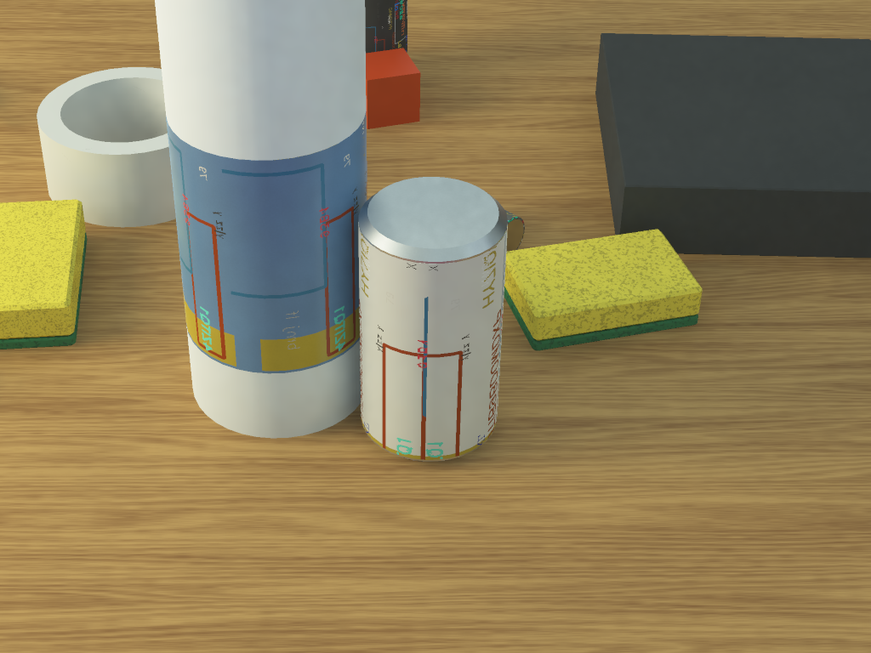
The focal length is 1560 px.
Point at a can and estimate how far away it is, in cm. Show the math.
Pixel: (430, 316)
Endpoints: (432, 177), (432, 461)
Apparent size = 461 − 177 = 284 px
Real size ≈ 13.3 cm
Distance = focal length × real size / apparent size = 1560 × 13.3 / 284 = 73.1 cm
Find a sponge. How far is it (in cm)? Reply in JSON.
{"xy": [600, 289], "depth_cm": 81.1}
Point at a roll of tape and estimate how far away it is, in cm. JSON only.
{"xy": [110, 168], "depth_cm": 86.8}
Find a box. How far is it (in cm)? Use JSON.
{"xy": [739, 142], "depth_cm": 89.2}
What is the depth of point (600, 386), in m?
0.786
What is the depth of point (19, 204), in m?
0.859
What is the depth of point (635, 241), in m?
0.846
